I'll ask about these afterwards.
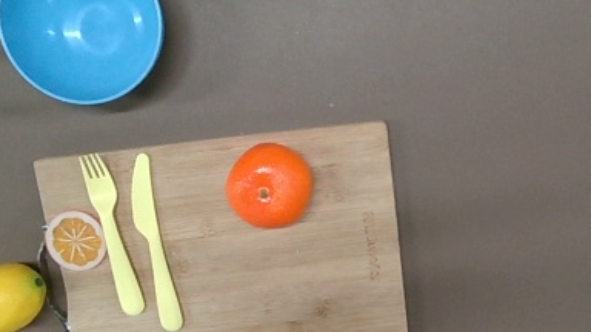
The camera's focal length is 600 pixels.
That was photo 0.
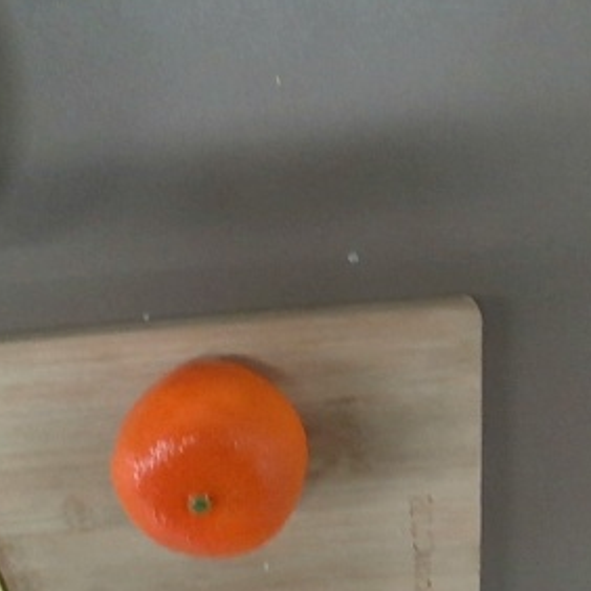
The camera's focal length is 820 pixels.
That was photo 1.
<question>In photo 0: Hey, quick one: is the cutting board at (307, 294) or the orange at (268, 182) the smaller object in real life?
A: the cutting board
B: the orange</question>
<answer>B</answer>
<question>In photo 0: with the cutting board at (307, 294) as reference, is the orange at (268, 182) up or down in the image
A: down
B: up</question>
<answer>B</answer>
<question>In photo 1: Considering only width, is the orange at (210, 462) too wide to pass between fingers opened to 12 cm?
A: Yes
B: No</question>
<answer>B</answer>
